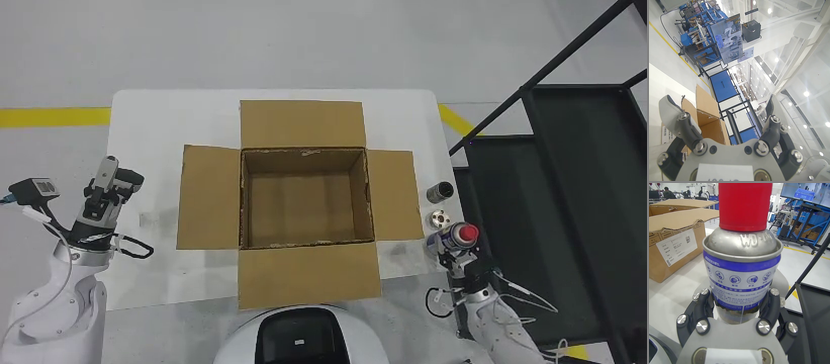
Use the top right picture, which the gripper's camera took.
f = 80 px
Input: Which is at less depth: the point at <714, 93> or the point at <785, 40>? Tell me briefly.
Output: Looks like the point at <714, 93>.
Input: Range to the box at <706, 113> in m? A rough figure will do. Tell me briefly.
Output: 0.4 m.
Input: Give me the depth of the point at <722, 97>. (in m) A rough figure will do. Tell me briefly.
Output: Looks like 3.6 m.
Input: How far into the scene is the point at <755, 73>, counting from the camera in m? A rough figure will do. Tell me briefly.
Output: It's 8.2 m away.
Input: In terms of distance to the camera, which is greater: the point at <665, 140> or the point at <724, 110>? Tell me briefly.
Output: The point at <724, 110> is farther.
